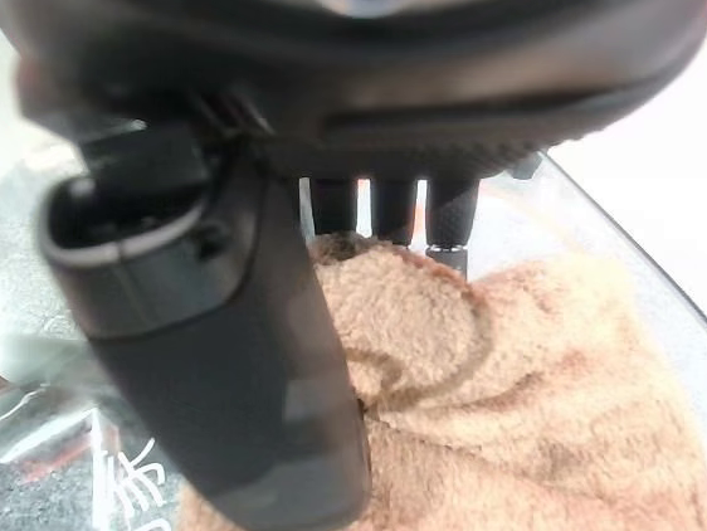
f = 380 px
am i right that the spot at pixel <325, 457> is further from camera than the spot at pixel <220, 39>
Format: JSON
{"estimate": true}
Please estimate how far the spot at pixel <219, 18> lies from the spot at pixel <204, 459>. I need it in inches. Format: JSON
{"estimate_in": 2.4}
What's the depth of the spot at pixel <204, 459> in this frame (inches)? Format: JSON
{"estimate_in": 2.4}
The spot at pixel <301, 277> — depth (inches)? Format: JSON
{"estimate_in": 2.4}
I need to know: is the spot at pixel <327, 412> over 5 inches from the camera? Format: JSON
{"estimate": false}
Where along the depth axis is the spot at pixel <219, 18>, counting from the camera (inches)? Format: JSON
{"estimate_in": 1.6}
